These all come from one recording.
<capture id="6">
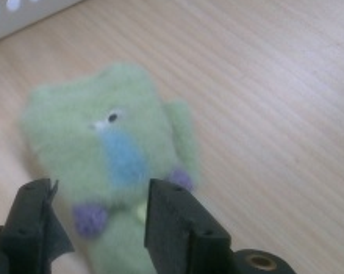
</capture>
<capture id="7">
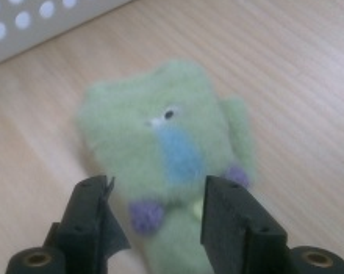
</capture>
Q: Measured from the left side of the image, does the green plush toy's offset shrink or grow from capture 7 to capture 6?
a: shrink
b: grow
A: a
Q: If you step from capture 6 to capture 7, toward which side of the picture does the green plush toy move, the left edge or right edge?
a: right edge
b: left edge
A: a
